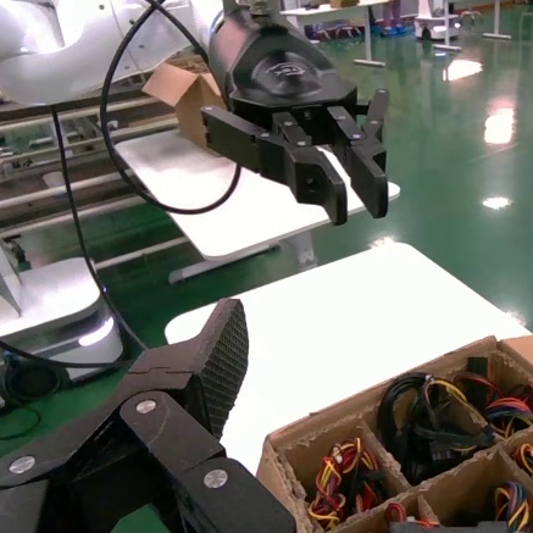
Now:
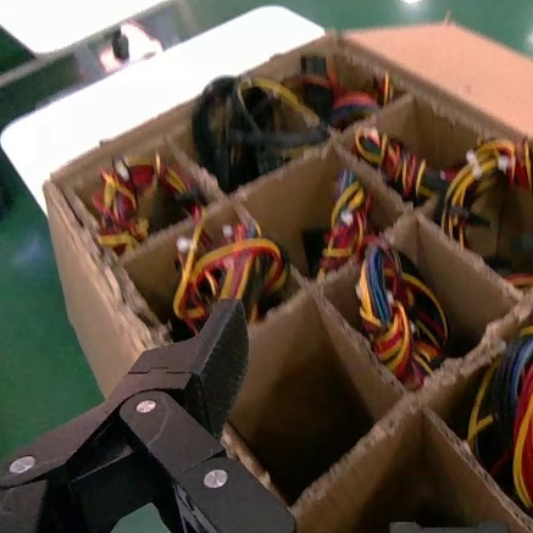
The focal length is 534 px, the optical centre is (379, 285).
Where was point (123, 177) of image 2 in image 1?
[338, 461]
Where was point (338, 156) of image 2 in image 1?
[501, 460]
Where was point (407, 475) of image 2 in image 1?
out of view
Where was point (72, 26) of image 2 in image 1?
[235, 236]
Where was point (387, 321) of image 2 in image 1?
out of view
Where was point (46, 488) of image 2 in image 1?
on the gripper
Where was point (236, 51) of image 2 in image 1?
[369, 280]
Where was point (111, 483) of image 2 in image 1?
on the gripper
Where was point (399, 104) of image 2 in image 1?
out of view
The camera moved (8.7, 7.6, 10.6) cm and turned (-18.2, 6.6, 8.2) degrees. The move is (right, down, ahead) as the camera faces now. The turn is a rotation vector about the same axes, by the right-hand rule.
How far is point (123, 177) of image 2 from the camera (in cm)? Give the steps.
Match in image 1: (338, 461)
Lens distortion: small
With the camera's turn undone = (338, 461) rotated by (18.2, -6.6, -8.2) degrees = (292, 295)
Parallax in x = 292 − 123 = 169 px
Pixels from centre = 292 − 379 = -87 px
Depth = (focal length × move right − pixels from centre × move ahead) / parallax = (534 × 8.7 − (-87) × 10.6) / 169 = (4645.8 − (-922.2)) / 169 = 5568 / 169 = 32.9 cm
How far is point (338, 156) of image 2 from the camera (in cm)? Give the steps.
Match in image 1: (501, 460)
Lens distortion: small
With the camera's turn undone = (501, 460) rotated by (18.2, -6.6, -8.2) degrees = (444, 270)
Parallax in y = 270 − 156 = 114 px
Pixels from centre = 270 − 285 = -15 px
Depth = (focal length × move down − pixels from centre × move ahead) / parallax = (534 × 7.6 − (-15) × 10.6) / 114 = (4058.4 − (-159)) / 114 = 4217.4 / 114 = 37.0 cm
